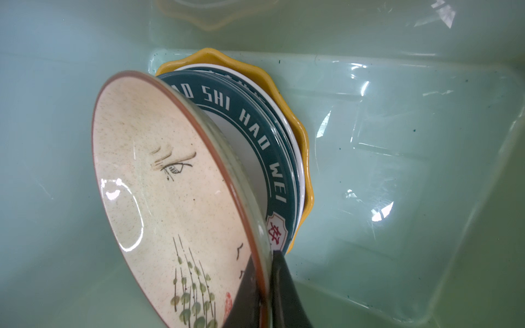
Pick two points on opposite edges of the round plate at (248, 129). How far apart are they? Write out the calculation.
Actual span ≈ 12.4 cm
Edges: (196, 71), (295, 219)
Span in the image = √((295 − 196)² + (219 − 71)²) = 178 px
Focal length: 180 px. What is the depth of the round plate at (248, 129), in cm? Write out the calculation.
Depth = focal length × actual span ÷ span in the image = 180 × 12.4 ÷ 178 = 12.5 cm
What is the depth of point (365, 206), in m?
0.155
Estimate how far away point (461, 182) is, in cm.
12.9
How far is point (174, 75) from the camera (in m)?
0.142
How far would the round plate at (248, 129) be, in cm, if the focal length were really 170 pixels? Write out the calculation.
Depth = focal length × actual span ÷ span in the image = 170 × 12.4 ÷ 178 = 11.8 cm
